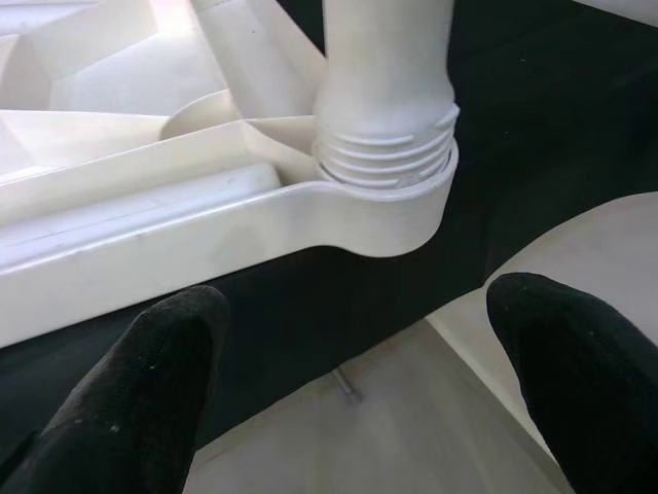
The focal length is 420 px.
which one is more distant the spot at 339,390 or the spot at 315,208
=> the spot at 339,390
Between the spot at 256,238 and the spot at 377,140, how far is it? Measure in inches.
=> 2.1 inches
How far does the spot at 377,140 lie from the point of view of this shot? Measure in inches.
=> 5.6 inches
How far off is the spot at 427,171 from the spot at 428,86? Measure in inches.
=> 1.2 inches
